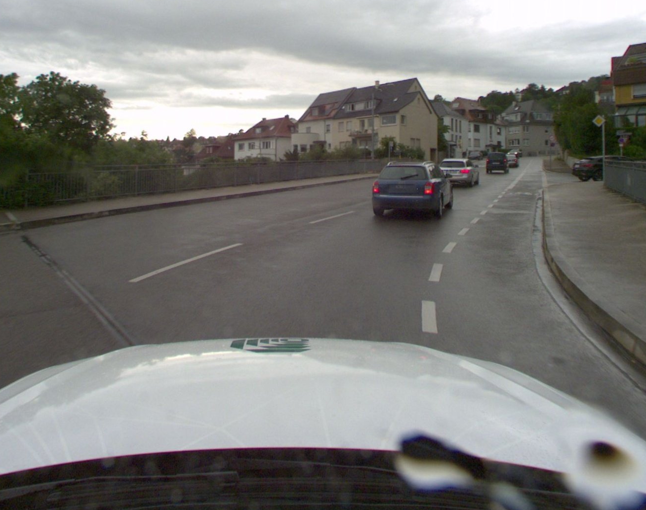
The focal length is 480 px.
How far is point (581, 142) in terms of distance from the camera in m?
45.5

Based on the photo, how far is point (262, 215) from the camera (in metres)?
12.9

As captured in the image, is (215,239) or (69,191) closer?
(215,239)

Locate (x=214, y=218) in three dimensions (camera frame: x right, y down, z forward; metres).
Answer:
(-2.80, -0.87, 11.90)

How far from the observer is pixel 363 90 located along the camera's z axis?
72510 millimetres

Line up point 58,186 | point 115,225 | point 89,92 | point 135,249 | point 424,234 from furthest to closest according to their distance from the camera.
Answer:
point 89,92, point 58,186, point 115,225, point 424,234, point 135,249

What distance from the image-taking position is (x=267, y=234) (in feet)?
31.2

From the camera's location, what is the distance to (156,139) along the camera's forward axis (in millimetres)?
19151

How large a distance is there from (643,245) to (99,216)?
12.0m

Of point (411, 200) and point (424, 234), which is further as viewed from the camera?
point (411, 200)

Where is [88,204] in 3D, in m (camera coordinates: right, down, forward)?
(-7.52, -1.52, 14.46)

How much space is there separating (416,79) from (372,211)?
59.4 metres

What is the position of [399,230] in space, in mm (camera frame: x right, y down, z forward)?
(1504, -531, 10312)

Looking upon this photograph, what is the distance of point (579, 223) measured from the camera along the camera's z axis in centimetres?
1070

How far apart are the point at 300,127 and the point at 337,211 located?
66859 millimetres

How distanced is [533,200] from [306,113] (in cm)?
6378

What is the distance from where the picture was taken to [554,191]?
19438 millimetres

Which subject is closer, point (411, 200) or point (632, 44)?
point (411, 200)

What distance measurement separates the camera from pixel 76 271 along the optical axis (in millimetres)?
6251

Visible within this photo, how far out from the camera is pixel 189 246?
27.0 ft

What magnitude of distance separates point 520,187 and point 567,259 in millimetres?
18666

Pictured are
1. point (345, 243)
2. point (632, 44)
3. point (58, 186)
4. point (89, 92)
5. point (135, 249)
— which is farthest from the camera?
point (632, 44)

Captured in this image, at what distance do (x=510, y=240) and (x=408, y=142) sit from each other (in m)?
55.5
